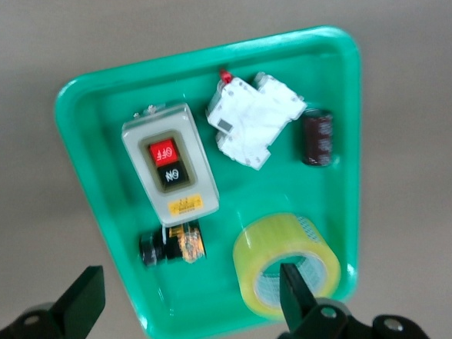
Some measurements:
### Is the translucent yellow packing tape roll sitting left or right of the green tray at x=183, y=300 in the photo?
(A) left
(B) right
B

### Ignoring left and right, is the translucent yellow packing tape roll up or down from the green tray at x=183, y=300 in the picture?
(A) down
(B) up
B

